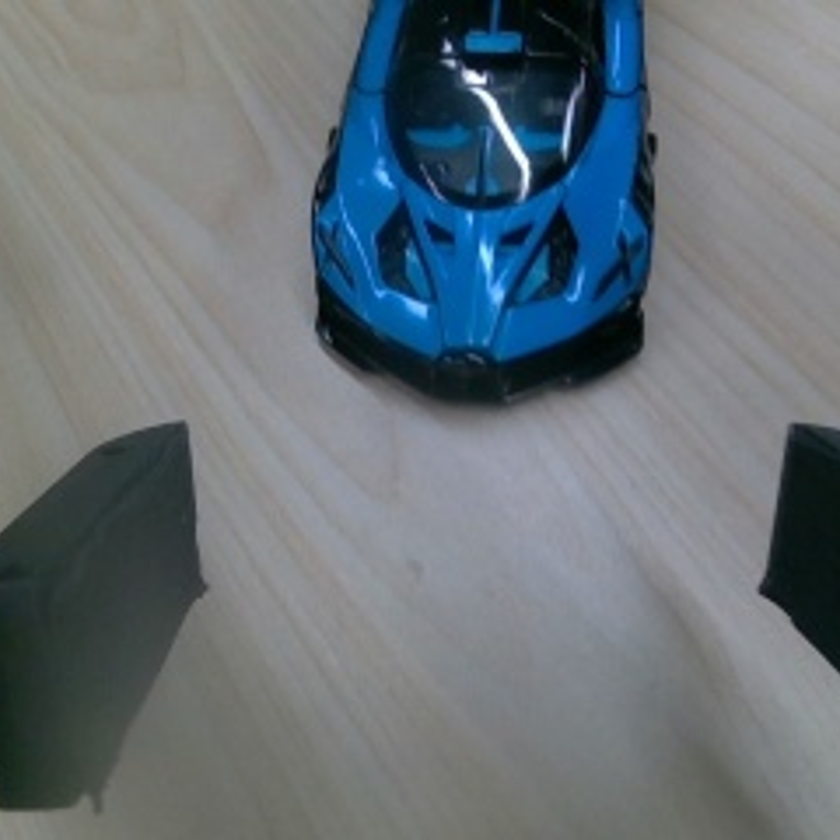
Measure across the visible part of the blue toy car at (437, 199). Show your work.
Real span ≈ 6.6 cm
Edges: (316, 199), (652, 199)
Span in the image = 652 - 316 = 336 px
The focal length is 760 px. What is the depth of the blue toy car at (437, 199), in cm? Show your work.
Distance = focal length × real span / span in the image = 760 × 6.6 / 336 = 14.9 cm
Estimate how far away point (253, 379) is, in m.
0.163
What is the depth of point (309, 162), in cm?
18.9
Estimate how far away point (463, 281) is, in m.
0.145
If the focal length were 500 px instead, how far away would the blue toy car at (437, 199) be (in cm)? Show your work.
Distance = focal length × real span / span in the image = 500 × 6.6 / 336 = 9.8 cm
